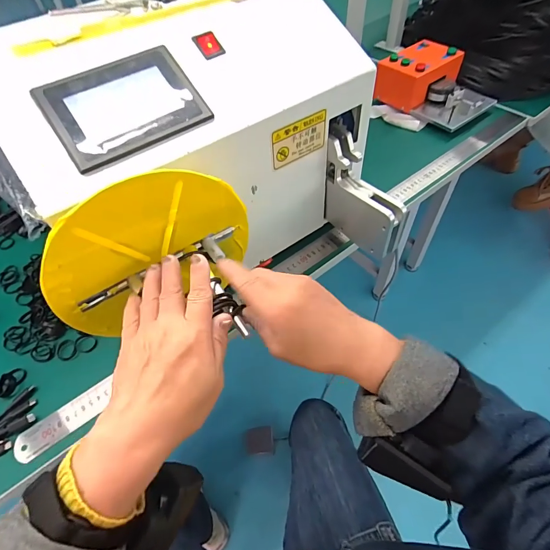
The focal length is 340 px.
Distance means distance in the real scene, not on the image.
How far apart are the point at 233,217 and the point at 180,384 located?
182 millimetres

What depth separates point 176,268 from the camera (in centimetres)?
29.1

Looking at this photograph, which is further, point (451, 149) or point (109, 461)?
point (451, 149)

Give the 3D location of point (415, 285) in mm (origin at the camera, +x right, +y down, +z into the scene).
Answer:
(576, 42, 1394)

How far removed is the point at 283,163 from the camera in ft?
1.360

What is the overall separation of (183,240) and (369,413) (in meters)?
0.226

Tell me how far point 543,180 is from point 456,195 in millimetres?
338

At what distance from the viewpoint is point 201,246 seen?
351mm

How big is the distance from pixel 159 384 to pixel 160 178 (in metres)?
0.161

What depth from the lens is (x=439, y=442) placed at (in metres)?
0.264

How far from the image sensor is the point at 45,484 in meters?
0.208

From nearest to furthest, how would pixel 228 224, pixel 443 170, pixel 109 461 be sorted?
pixel 109 461, pixel 228 224, pixel 443 170

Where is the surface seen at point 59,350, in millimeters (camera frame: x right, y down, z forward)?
(-301, 105, 474)

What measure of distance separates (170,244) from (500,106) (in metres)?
0.829

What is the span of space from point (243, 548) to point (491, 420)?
37.49 inches

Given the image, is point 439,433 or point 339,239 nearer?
point 439,433

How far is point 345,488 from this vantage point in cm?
51.6

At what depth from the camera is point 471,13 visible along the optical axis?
0.848 m

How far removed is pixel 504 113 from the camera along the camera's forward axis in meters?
0.749

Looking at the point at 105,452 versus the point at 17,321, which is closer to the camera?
the point at 105,452

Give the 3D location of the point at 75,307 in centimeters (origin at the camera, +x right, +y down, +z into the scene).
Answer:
(-18.1, 3.0, 30.8)

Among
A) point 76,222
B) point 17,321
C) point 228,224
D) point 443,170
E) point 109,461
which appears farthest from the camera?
point 443,170

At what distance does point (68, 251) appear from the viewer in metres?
0.271
